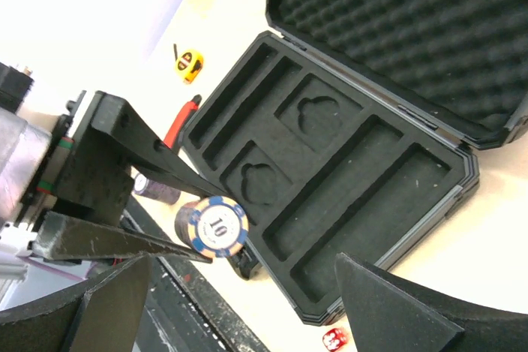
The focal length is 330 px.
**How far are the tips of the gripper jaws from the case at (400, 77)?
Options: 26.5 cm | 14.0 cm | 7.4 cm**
26.5 cm

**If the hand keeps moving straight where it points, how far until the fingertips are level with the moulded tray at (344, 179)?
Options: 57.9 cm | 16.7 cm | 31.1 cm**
16.7 cm

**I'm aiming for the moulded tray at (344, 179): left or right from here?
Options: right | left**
right

